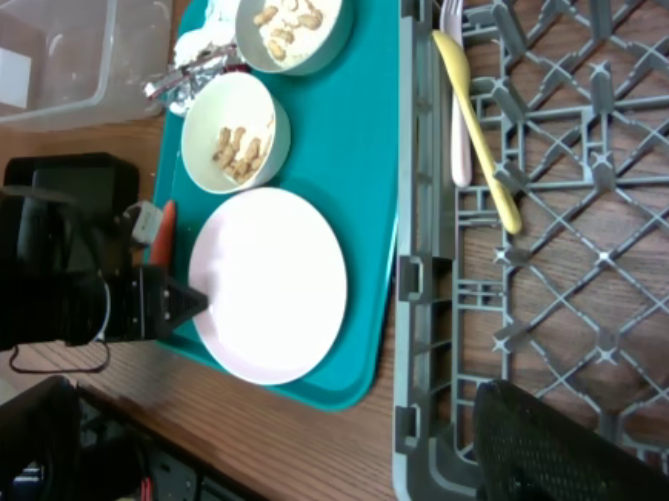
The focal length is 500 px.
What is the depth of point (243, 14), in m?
0.496
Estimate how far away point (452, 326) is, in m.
0.379
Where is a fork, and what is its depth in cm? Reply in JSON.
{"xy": [452, 6], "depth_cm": 38.0}
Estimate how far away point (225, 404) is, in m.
0.519
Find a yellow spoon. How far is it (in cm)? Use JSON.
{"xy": [455, 62], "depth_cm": 35.3}
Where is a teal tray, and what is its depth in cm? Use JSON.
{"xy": [339, 102], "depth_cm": 47.3}
